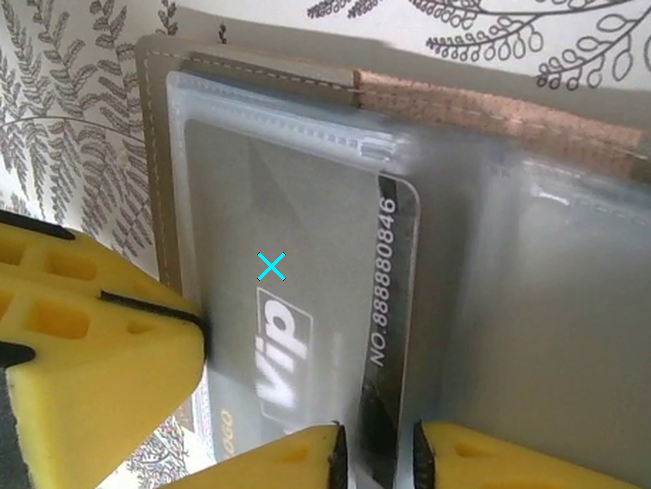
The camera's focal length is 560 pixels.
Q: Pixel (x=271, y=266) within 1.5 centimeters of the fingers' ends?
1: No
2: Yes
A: 1: No
